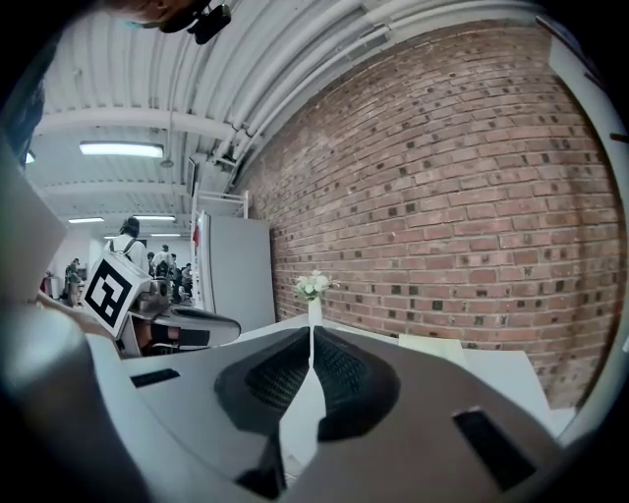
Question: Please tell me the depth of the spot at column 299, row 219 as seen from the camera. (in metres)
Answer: ~1.062 metres

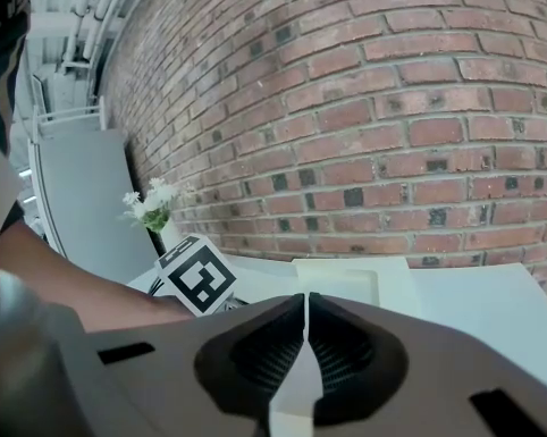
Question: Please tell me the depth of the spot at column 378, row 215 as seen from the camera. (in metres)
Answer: ~0.320 metres

